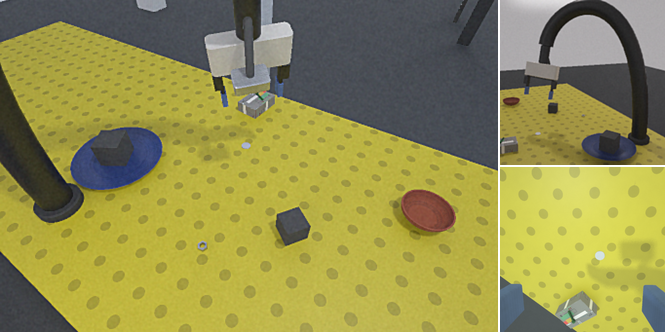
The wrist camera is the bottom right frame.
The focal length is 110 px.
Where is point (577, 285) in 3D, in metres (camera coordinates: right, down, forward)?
(-0.012, 0.093, 0.283)

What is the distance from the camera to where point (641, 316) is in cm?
28.3

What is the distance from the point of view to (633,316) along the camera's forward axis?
28.8cm

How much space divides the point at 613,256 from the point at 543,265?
0.178 metres

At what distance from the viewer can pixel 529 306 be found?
4.306ft

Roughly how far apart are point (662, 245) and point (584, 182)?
204 millimetres

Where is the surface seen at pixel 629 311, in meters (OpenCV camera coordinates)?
(0.132, 0.173, 0.284)

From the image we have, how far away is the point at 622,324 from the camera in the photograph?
30.4cm

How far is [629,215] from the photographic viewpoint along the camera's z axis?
204 mm

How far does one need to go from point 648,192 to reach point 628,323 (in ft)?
1.119

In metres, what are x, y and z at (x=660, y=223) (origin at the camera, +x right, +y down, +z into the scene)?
(0.156, -0.052, 0.198)

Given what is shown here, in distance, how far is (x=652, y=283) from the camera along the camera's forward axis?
24.4cm

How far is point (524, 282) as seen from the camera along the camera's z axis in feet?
1.018

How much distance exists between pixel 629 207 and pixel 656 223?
64 mm

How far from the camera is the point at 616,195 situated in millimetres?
198

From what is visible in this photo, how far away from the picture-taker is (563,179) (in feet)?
0.677
